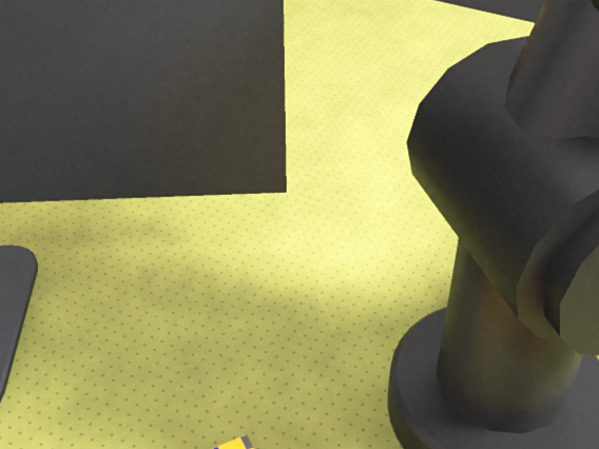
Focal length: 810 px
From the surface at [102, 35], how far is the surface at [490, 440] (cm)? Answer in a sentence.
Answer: The distance of the surface at [102, 35] from the surface at [490, 440] is about 32.7 cm.
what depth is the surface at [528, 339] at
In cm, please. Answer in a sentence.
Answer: Seen from the camera, the surface at [528, 339] lies at a depth of 43.9 cm.
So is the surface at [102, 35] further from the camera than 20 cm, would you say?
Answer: Yes.
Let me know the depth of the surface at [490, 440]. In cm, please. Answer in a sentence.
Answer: The range from the camera to the surface at [490, 440] is 49.1 cm.
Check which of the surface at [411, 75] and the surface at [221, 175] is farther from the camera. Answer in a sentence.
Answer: From the camera's viewpoint, the farther of the surface at [411, 75] and the surface at [221, 175] is the surface at [411, 75].
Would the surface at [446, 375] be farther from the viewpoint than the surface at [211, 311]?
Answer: No.
